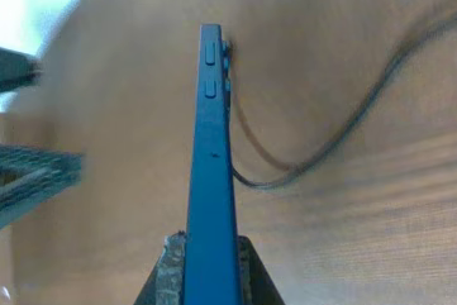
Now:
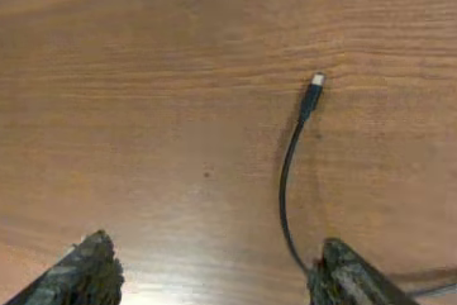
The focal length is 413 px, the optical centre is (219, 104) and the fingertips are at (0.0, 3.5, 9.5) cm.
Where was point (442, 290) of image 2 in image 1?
[327, 154]
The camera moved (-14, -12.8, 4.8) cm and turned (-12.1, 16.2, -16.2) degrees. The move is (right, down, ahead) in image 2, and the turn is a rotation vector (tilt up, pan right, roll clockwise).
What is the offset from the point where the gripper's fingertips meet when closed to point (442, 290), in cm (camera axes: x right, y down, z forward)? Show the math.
Same point in image 1: (327, 154)
Lens distortion: small
Without the rotation = (327, 154) rotated by (12.1, -16.2, 16.2) degrees = (203, 78)
Disparity in x = 203 - 442 = -239 px
Pixels from centre = 203 - 219 = -16 px
Depth = (focal length * move right - pixels from centre * move ahead) / disparity = (413 * (-14) - (-16) * 4.8) / (-239) = (-5782 - (-76.8)) / (-239) = -5705.2 / (-239) = 23.9 cm
Right of the camera: about 13.2 cm
Down from the camera: about 10.8 cm
From the fingertips = (right, down, depth) - fingertips = (13.2, 10.8, 23.9) - (0.0, 3.5, 9.5) = (13.2, 7.3, 14.4) cm
Between the fingers? no
